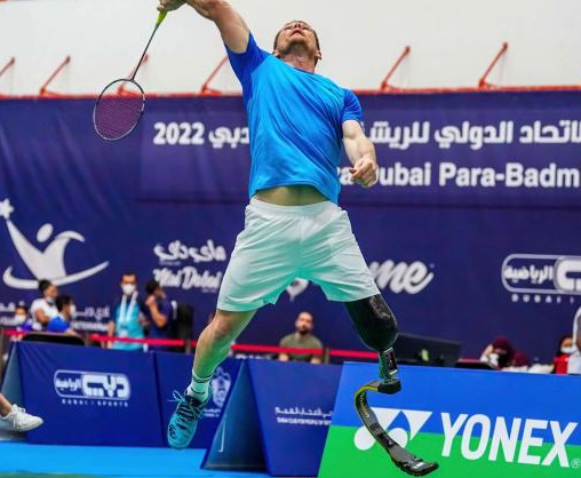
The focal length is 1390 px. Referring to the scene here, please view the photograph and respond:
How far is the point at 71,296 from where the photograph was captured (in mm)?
21824

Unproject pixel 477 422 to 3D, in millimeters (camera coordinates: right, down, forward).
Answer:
(1236, 1214, 9214)

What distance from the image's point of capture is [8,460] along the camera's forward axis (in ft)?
35.7

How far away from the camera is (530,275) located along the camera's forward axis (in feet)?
61.9

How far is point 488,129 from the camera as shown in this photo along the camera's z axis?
63.1ft

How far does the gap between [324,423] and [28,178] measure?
1156cm

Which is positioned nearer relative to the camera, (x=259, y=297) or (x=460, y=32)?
(x=259, y=297)

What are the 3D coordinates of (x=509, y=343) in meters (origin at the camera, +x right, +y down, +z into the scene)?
(2.92, 1.39, 18.55)

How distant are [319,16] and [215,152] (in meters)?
2.65

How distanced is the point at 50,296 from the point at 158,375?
17.2ft

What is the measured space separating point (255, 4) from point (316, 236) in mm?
15042

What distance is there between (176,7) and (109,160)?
14.6 metres

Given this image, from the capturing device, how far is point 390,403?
32.1 feet

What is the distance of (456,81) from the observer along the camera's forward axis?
2047 centimetres

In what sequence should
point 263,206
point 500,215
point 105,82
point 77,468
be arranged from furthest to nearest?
point 105,82, point 500,215, point 77,468, point 263,206

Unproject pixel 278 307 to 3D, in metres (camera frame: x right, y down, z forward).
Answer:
(-0.18, 1.00, 20.48)

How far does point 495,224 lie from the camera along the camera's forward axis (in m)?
19.2

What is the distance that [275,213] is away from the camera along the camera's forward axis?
7.05m

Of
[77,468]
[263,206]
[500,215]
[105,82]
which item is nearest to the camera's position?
[263,206]

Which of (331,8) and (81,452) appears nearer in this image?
(81,452)

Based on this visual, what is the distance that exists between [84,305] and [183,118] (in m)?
3.35

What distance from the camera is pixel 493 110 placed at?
1921cm

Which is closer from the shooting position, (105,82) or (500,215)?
(500,215)
